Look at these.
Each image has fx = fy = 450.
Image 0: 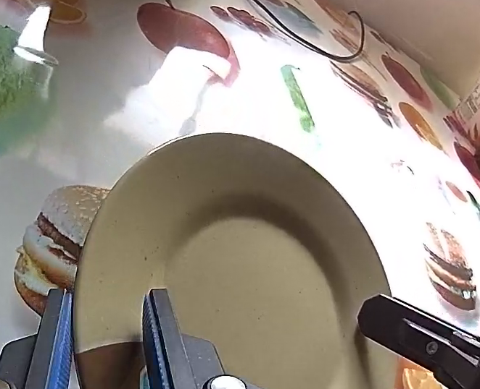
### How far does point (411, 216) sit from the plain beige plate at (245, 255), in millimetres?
268

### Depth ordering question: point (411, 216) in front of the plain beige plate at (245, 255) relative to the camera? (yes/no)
No.

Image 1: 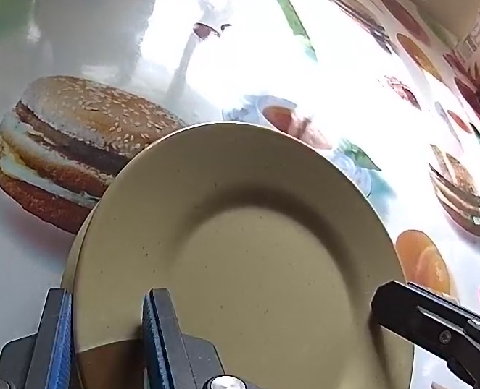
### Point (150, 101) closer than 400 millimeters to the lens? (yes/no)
Yes.

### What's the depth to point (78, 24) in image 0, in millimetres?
285

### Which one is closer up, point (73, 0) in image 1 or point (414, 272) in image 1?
point (73, 0) in image 1

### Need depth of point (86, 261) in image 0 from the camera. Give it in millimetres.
116

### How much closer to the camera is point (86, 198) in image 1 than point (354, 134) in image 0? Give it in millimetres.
230

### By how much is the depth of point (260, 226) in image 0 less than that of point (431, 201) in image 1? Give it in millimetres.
151

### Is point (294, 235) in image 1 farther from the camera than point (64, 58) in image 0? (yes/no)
No.

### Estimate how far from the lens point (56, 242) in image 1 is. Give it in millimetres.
155

